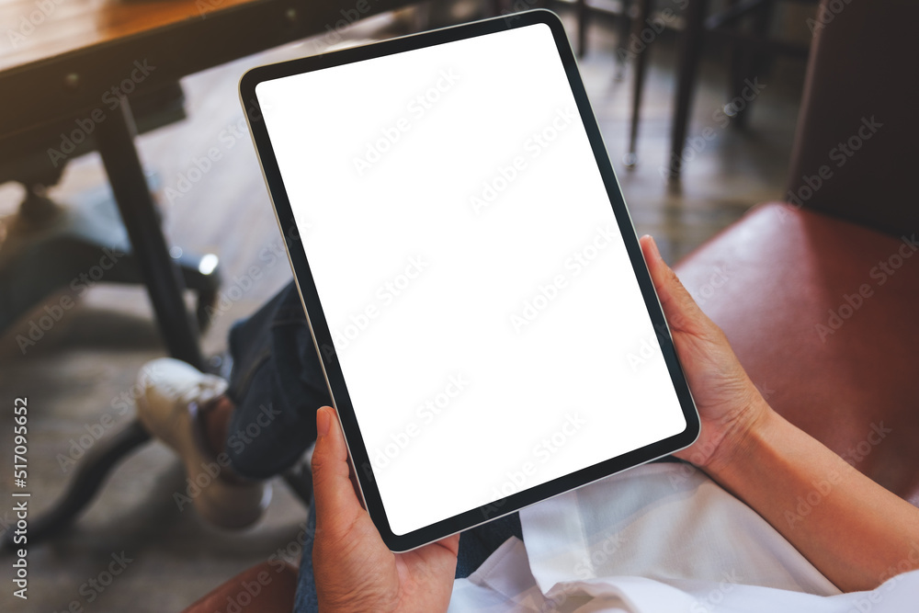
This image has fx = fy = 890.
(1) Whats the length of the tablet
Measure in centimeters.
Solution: 24.3 cm
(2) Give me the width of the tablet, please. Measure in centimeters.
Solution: 17.0 cm
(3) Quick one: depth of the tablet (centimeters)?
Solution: 45.3 cm
